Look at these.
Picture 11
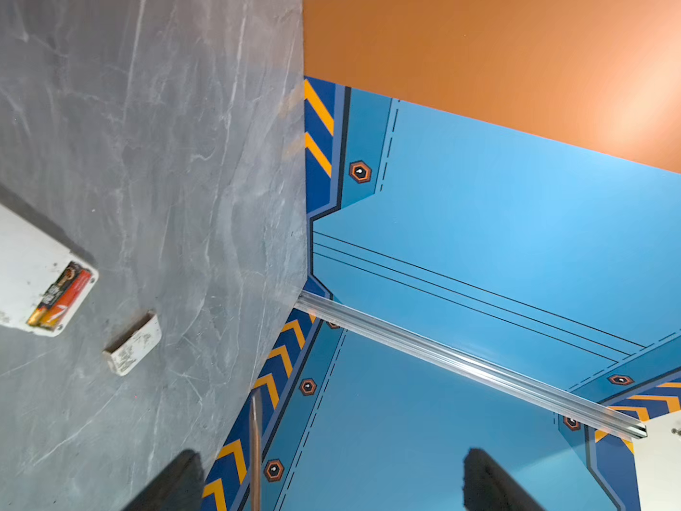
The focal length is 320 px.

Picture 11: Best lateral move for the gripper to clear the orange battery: right.
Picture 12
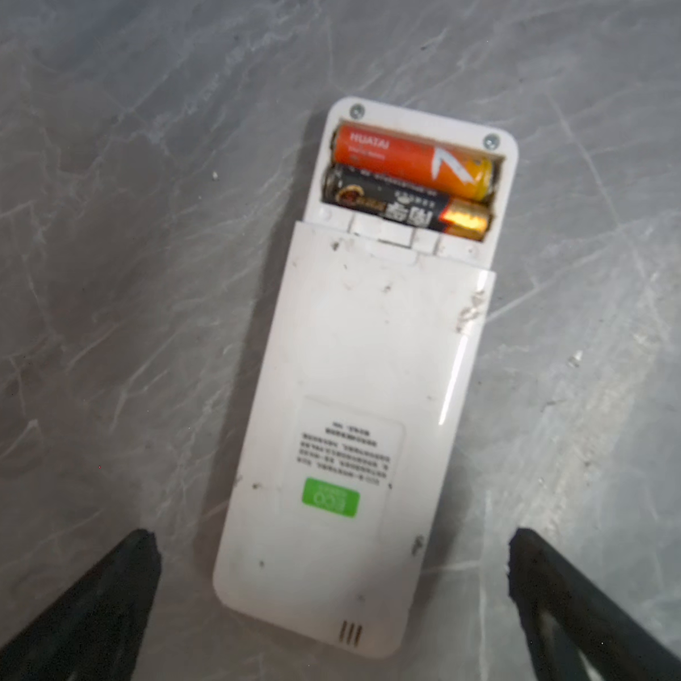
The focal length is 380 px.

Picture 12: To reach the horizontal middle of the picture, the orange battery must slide left.
